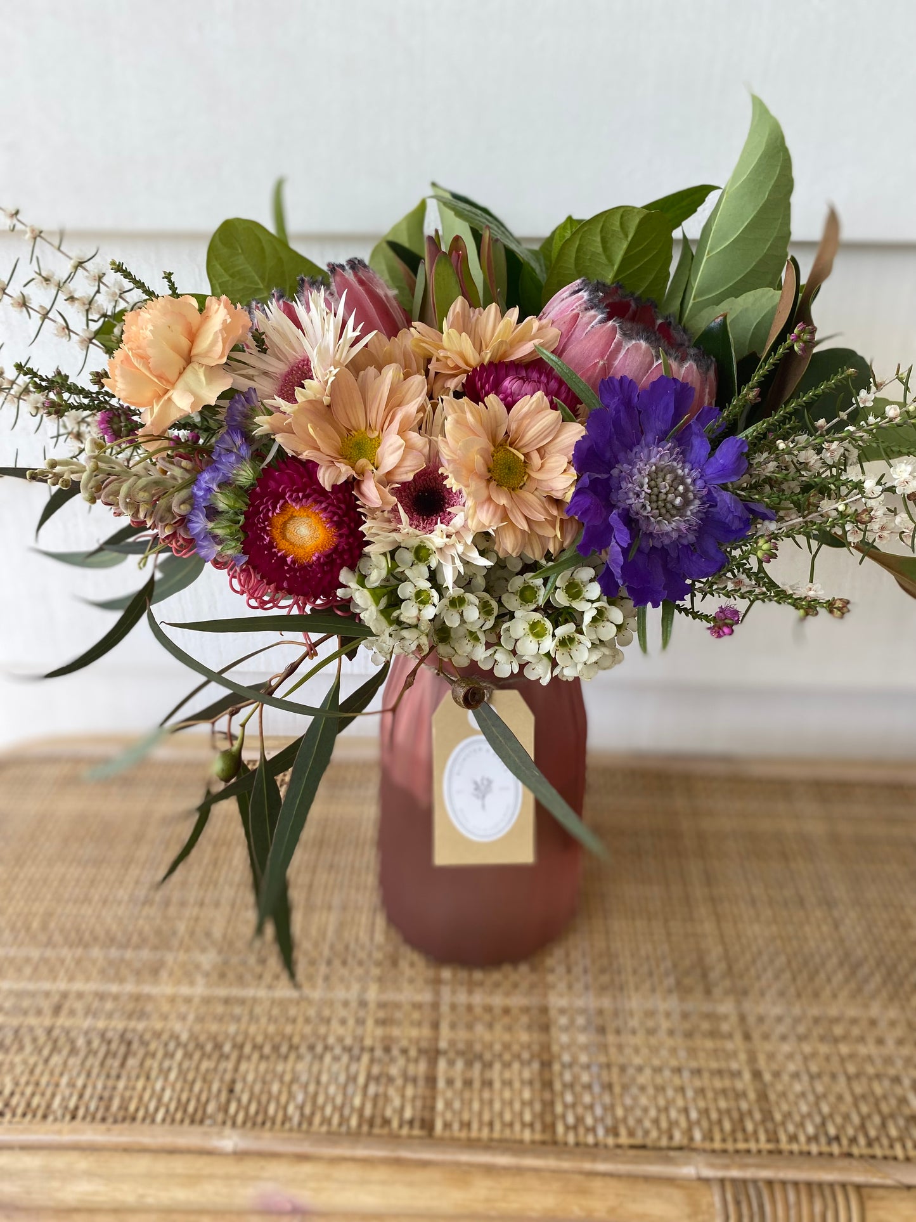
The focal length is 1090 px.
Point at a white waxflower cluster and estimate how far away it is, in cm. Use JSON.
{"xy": [491, 614], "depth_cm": 39.7}
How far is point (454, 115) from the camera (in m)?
0.549
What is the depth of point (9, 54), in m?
0.539
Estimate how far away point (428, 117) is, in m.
0.550
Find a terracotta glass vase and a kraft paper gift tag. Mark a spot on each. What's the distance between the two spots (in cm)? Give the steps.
Terracotta glass vase: at (477, 890), depth ≈ 52.9 cm
Kraft paper gift tag: at (480, 788), depth ≈ 49.2 cm
Offset across the image ≈ 5.5 cm
Depth offset = 52.9 − 49.2 = 3.7 cm
Straight-line distance = √(offset across the image² + depth offset²) = √(5.5² + 3.7²) = 6.6 cm
